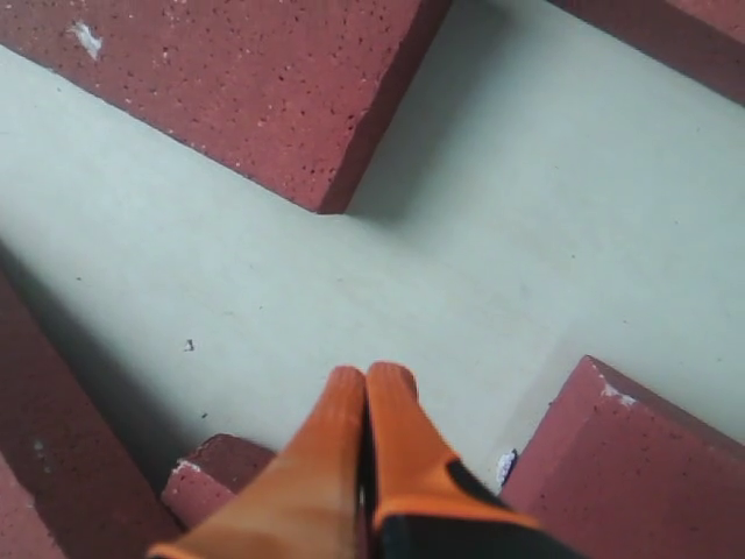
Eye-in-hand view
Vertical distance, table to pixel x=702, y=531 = 4.7 cm
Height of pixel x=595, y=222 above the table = 0.0 cm
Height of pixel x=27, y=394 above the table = 6.0 cm
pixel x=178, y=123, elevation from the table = 5.2 cm
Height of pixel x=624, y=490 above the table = 4.7 cm
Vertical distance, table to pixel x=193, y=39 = 5.2 cm
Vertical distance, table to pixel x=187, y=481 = 4.8 cm
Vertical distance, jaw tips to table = 15.0 cm
